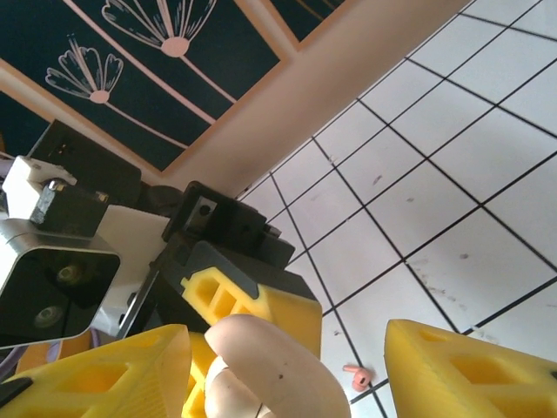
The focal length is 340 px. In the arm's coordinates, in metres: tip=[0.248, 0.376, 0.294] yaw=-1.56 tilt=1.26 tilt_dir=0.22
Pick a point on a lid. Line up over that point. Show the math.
Lid: pixel (270, 366)
Going straight down, the gripper lands at: (289, 341)
Offset right in the image ≈ -0.005 m
Offset up in the image ≈ -0.006 m
Image right, in the arm's axes = (cos(yaw), sin(yaw)) = (cos(-1.56), sin(-1.56)) = (0.011, -1.000)
Image up, in the arm's axes = (-sin(yaw), cos(yaw)) = (1.000, 0.011)
Move = offset right * image right + offset up * image up = -0.005 * (0.011, -1.000) + (-0.006) * (1.000, 0.011) = (-0.006, 0.005) m
Goal = tip + move = (0.248, 0.376) + (-0.006, 0.005) = (0.242, 0.381) m
Distance to move = sqrt((-0.006)^2 + 0.005^2) = 0.008 m
Lined up before moving (within 0.02 m)? 0.008 < 0.02, so yes
